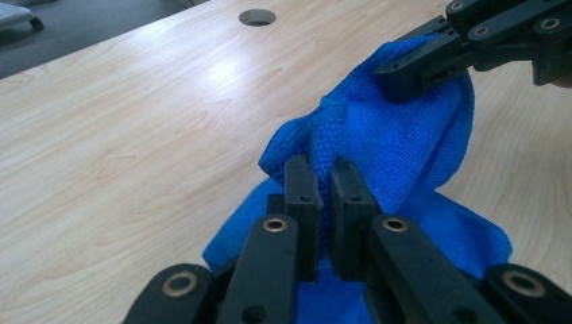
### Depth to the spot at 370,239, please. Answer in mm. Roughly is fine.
67 mm

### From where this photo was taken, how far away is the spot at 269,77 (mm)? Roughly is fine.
306 mm

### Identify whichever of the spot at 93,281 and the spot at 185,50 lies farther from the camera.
The spot at 185,50

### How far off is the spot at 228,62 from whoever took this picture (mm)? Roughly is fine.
321 mm

